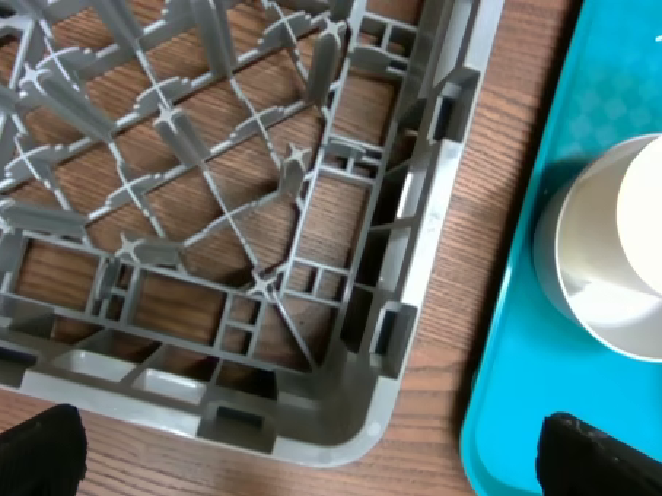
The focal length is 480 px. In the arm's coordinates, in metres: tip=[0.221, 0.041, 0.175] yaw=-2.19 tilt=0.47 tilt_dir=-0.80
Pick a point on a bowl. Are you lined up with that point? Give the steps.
Bowl: at (604, 314)
Spot straight below the gripper: (283, 325)
Offset right in the image ≈ 0.194 m
Offset up in the image ≈ 0.005 m
Image right, in the arm's axes = (cos(yaw), sin(yaw)) = (cos(-2.19), sin(-2.19)) = (-0.580, -0.814)
Image up, in the arm's axes = (-sin(yaw), cos(yaw)) = (0.814, -0.580)
Move = offset right · image right + offset up · image up = 0.194 · (-0.580, -0.814) + 0.005 · (0.814, -0.580) = (-0.108, -0.161) m
New position = tip + move = (0.221, 0.041) + (-0.108, -0.161) = (0.113, -0.120) m
Length of the move = √((-0.108)² + (-0.161)²) = 0.194 m
Lined up (within 0.02 m)? 0.194 ≥ 0.02, so no
